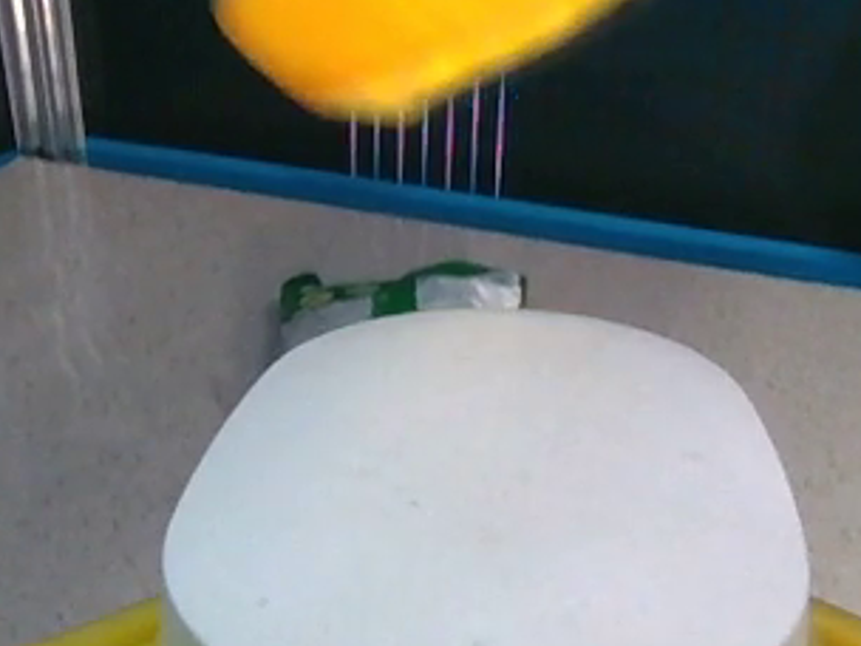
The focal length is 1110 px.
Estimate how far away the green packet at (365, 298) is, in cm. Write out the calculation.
Physical size ≈ 12.3 cm
Endpoints: (278, 314), (510, 272)
Size in pixels = √((510 - 278)² + (314 - 272)²) = 236 px
Depth = focal length · physical size / size in pixels = 1110 · 12.3 / 236 = 57.9 cm
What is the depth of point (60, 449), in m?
0.482
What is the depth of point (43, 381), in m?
0.532
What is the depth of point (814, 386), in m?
0.550
